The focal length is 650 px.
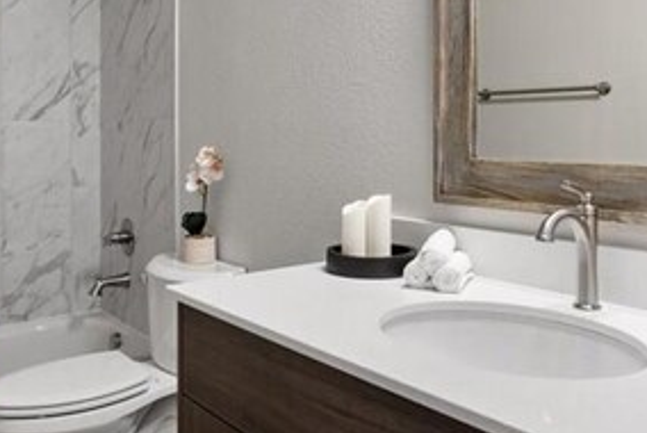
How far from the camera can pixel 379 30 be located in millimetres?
1562

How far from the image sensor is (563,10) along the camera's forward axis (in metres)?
1.20

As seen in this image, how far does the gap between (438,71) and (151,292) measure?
1292 mm

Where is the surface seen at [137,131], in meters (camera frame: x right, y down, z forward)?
(-0.78, -0.37, 2.74)

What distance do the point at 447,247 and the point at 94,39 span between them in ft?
7.73

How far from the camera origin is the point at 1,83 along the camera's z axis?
280 centimetres

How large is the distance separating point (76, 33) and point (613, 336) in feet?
8.95

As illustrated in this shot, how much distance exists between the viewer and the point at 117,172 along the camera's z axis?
2952 millimetres

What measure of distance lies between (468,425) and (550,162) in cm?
64

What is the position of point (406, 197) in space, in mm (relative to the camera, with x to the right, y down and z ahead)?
(197, -52, 1540)

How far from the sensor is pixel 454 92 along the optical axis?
138 centimetres

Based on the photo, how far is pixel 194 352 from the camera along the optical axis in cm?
128

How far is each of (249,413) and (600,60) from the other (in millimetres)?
869

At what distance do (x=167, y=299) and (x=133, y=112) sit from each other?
99 centimetres

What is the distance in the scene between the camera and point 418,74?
4.83ft

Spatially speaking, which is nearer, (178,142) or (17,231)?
(178,142)

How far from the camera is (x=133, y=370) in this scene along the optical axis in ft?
6.90

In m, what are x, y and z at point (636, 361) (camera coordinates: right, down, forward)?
(0.45, 0.20, 0.95)

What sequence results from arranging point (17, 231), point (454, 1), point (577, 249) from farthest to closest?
point (17, 231) > point (454, 1) > point (577, 249)

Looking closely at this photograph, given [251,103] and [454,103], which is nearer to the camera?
[454,103]

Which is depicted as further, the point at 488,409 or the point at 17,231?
the point at 17,231

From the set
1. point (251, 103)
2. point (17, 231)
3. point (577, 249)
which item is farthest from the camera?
point (17, 231)

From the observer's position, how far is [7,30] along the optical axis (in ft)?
9.13
